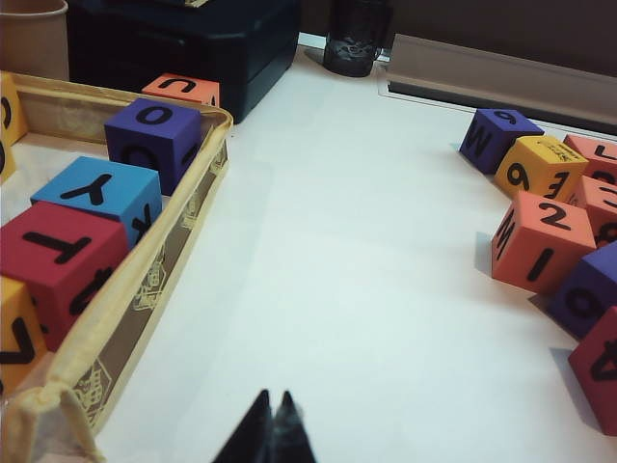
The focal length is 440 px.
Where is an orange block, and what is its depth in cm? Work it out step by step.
Position in the image: (543, 236)
Edge pixels: (528, 289), (557, 201)
Span in pixels = sqrt((557 - 528)**2 + (289 - 201)**2) = 93 px
Physical span ~ 6.8 cm
Distance = focal length * physical span / span in pixels = 440 * 6.8 / 93 = 32.2 cm
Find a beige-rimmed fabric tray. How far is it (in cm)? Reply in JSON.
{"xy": [89, 371], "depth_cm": 18.3}
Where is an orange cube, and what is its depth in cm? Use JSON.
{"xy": [601, 151], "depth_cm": 42.0}
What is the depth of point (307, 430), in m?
0.21
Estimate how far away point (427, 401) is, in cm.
23.5
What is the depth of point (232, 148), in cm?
41.6
